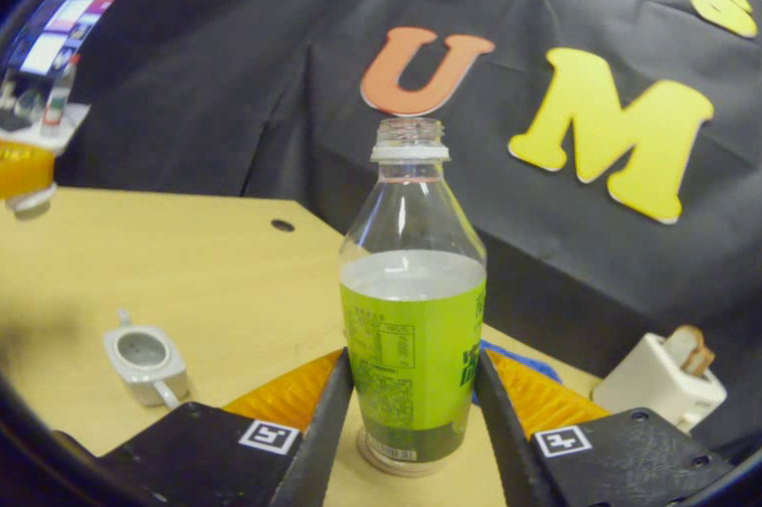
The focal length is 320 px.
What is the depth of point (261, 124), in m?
0.941
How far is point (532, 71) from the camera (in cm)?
58.6
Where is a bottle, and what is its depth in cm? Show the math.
Pixel: (412, 253)
Endpoints: (341, 297), (483, 297)
Size in pixels = 483 - 341 = 142 px
True size ≈ 5.2 cm
Distance from the camera = focal length * true size / size in pixels = 320 * 5.2 / 142 = 11.7 cm
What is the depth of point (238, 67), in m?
0.712
